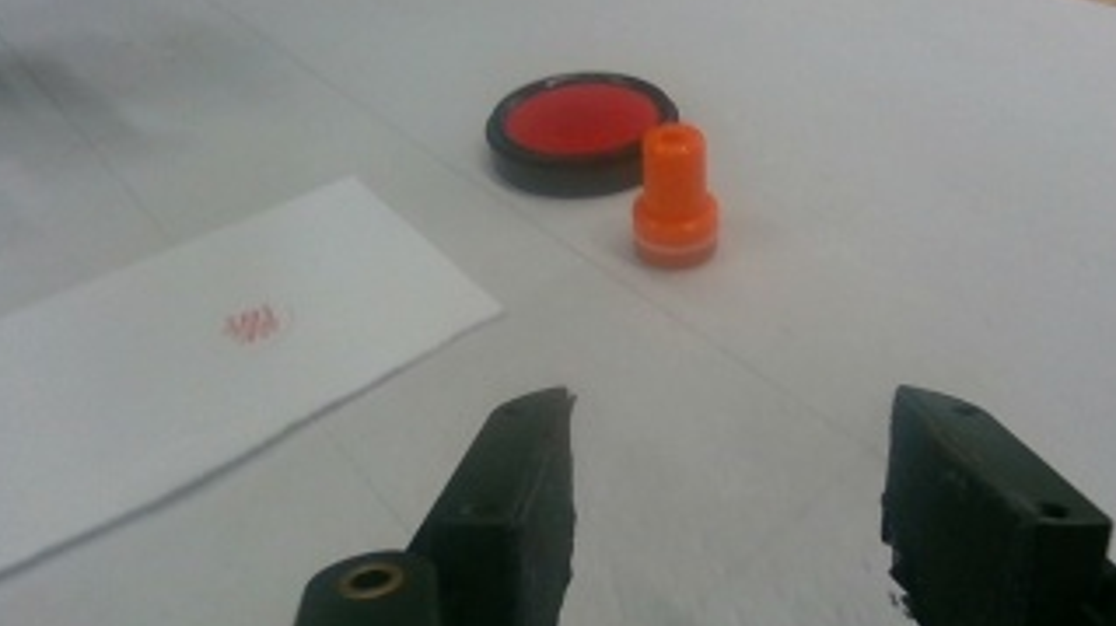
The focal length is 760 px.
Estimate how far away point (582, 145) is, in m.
0.26
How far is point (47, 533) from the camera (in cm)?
17.3
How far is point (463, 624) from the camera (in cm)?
7.2
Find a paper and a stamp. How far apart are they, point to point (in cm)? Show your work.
Paper: at (134, 382), depth ≈ 20.6 cm
Stamp: at (676, 197), depth ≈ 21.7 cm
Gap across the image ≈ 15.7 cm
Depth gap = 21.7 - 20.6 = 1.1 cm
Distance = √(gap across the image² + depth gap²) = √(15.7² + 1.1²) = 15.7 cm
